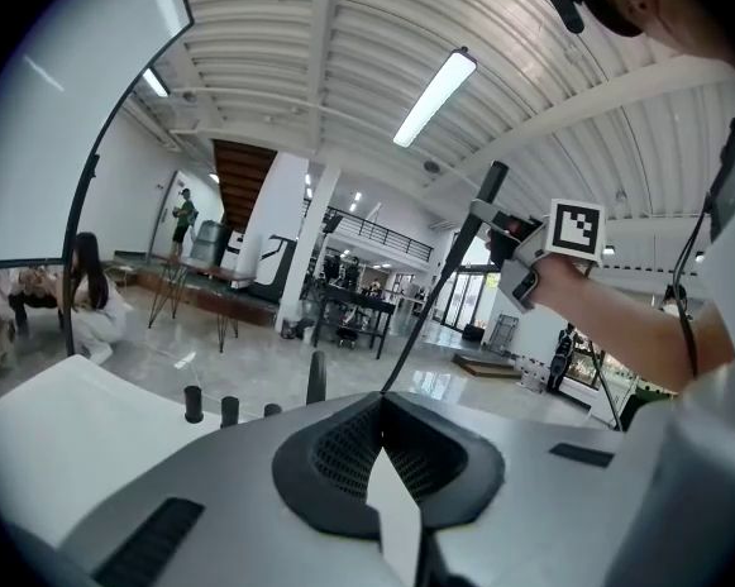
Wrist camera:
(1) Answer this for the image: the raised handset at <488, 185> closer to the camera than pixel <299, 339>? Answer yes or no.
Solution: yes
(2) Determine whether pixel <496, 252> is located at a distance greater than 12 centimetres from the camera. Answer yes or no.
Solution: yes
